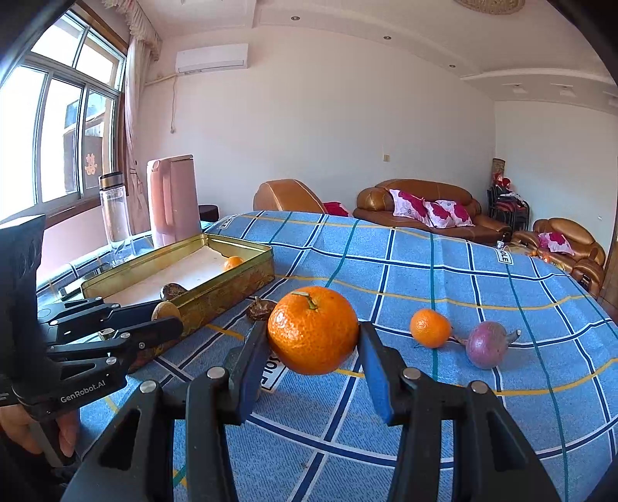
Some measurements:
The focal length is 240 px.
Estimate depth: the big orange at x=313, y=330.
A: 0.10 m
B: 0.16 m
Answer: A: 0.10 m
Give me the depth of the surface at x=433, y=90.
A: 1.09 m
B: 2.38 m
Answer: B: 2.38 m
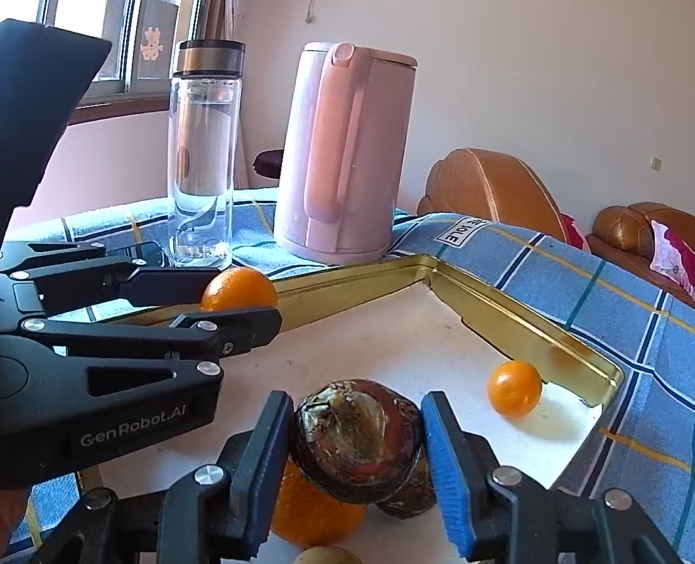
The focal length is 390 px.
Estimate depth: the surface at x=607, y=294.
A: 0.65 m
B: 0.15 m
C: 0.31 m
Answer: C: 0.31 m
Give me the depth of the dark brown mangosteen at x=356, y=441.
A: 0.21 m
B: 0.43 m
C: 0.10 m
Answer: C: 0.10 m
